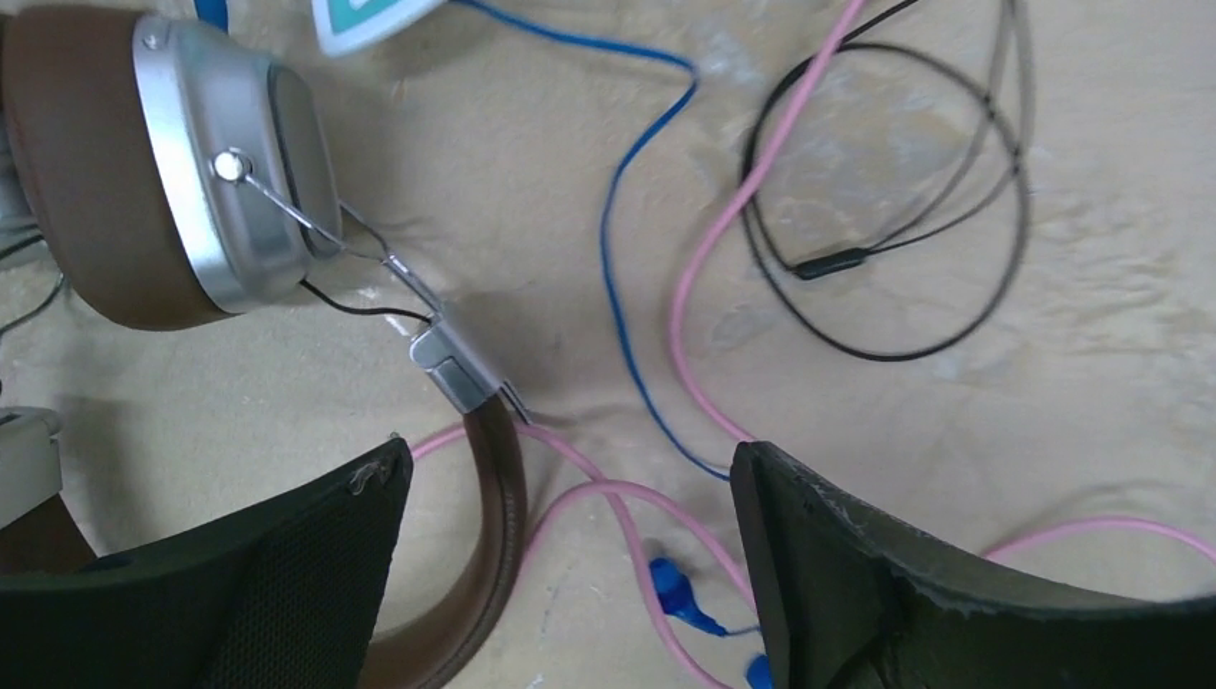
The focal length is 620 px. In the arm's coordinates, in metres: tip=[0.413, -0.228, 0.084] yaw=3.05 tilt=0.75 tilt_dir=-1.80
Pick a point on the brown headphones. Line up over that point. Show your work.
Brown headphones: at (141, 101)
Spot straight below the gripper: (570, 405)
Gap right in the picture ≈ -0.090 m
Gap up in the picture ≈ 0.077 m
Picture right, in the arm's axes = (cos(yaw), sin(yaw)) = (cos(3.05), sin(3.05)) = (-0.996, 0.091)
Picture up, in the arm's axes = (-sin(yaw), cos(yaw)) = (-0.091, -0.996)
Move = gap right × picture right + gap up × picture up = -0.090 × (-0.996, 0.091) + 0.077 × (-0.091, -0.996) = (0.083, -0.085) m
New position = tip + move = (0.413, -0.228) + (0.083, -0.085) = (0.496, -0.313) m
Length of the move = √(0.083² + (-0.085)²) = 0.119 m
Lined up before moving (within 0.02 m)? 0.119 ≥ 0.02, so no
